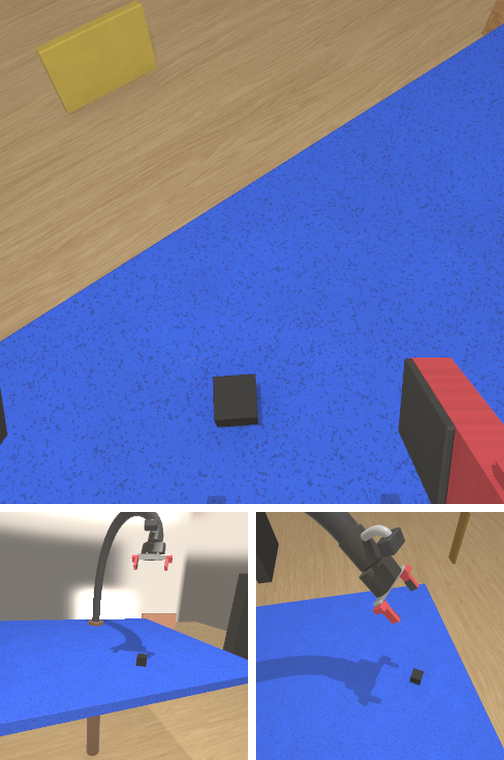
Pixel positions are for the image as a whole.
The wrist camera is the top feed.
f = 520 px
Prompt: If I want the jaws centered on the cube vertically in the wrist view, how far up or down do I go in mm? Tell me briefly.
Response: Estimate: 147 mm down.

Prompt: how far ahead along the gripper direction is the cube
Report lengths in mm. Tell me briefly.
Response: Approx. 232 mm.

